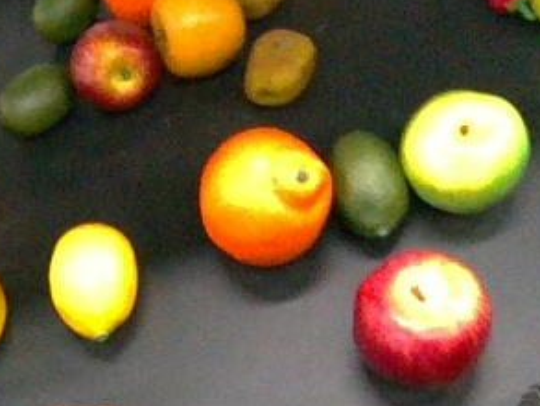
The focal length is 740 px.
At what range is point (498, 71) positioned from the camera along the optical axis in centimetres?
62.6

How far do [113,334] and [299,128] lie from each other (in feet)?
0.759

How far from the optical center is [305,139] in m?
0.618

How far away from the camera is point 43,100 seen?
2.113 feet

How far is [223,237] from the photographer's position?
51.3 cm

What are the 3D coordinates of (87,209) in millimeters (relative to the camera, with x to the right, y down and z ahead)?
(-153, 5, 605)

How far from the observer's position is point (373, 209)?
527 millimetres

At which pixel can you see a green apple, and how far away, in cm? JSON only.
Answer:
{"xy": [465, 150], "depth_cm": 52.0}

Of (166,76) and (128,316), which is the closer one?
(128,316)

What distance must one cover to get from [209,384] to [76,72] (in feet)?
1.018

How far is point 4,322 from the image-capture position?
548 millimetres

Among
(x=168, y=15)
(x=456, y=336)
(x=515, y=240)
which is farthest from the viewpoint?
(x=168, y=15)

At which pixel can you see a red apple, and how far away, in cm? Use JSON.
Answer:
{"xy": [419, 312], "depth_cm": 44.4}

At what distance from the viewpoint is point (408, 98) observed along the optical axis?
62.5 centimetres

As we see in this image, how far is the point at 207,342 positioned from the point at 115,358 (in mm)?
69

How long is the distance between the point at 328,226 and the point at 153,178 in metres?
0.155

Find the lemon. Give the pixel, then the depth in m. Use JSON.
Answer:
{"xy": [94, 279], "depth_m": 0.509}

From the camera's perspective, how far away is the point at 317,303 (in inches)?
20.52

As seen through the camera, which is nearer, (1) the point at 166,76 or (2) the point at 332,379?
(2) the point at 332,379

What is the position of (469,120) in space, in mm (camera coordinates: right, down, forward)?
(132, -55, 527)
